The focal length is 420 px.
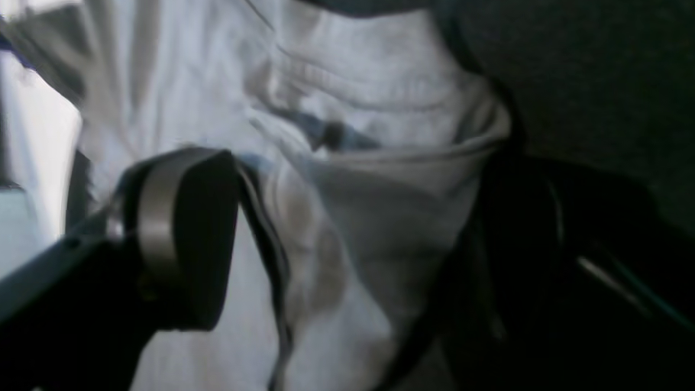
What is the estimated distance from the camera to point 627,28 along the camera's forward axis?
0.083 metres

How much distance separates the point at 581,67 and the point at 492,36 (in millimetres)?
22

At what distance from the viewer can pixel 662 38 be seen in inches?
3.11

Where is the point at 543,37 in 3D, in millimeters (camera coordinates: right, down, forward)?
(44, -35, 94)

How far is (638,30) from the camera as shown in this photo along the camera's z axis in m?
0.082

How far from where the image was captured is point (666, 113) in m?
0.079

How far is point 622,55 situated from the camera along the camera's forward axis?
0.084 meters

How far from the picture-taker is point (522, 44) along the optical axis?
0.098 m

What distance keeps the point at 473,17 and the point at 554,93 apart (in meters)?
0.029

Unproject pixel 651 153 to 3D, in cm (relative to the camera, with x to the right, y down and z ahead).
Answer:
(5.9, -0.8, 8.0)

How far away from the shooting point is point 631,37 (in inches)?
3.25

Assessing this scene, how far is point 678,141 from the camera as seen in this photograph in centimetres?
7.8

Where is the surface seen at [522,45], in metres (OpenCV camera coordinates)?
(0.040, -0.035, 0.098)

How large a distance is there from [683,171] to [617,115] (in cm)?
1.6

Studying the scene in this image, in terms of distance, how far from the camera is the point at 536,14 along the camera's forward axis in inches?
3.75
